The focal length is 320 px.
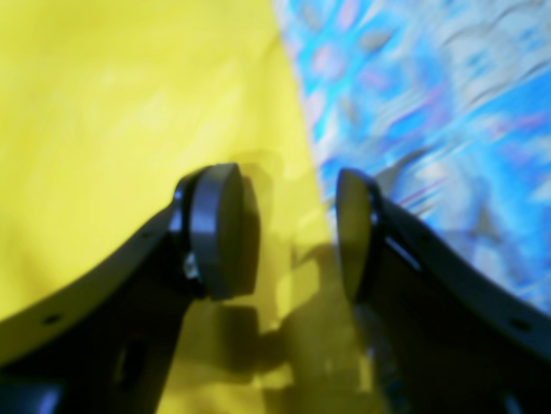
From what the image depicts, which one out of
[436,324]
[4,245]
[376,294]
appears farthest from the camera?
[4,245]

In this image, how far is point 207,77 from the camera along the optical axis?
0.423 ft

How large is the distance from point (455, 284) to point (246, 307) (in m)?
0.079

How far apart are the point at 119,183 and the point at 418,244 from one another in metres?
0.108

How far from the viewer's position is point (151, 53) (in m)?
0.129

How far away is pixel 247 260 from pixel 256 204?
2.2 cm

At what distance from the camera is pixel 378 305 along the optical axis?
0.089m

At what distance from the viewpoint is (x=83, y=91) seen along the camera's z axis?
0.126 metres

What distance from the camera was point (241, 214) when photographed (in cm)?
12.2

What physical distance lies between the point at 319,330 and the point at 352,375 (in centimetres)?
2.1

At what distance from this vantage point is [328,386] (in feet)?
0.394

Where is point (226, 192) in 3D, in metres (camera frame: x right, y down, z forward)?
(-0.014, -0.004, 0.092)

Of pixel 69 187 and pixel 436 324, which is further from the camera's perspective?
pixel 69 187

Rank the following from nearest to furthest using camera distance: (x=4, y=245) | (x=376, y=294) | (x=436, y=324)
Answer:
(x=436, y=324) < (x=376, y=294) < (x=4, y=245)

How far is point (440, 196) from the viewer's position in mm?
130

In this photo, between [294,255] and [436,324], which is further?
[294,255]

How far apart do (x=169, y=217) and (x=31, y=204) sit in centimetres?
7.2

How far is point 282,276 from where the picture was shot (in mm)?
123

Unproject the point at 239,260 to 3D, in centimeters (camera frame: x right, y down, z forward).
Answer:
(-1.3, 1.9, 11.5)

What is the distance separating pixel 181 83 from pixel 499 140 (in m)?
0.137

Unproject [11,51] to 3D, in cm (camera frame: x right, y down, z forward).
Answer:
(-10.4, -6.1, 12.6)

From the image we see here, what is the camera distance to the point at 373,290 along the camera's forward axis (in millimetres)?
90

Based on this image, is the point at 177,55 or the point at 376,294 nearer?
the point at 376,294
